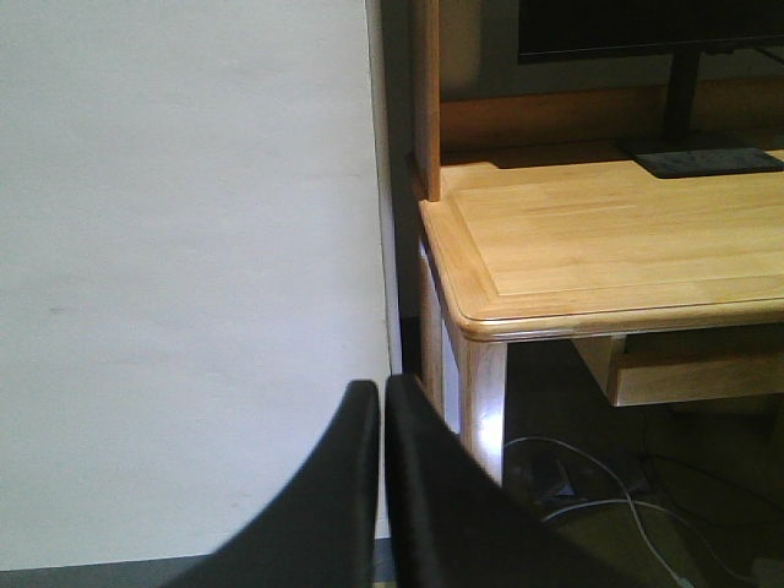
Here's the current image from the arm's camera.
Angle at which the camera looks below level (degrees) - 30°
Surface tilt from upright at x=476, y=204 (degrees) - 90°
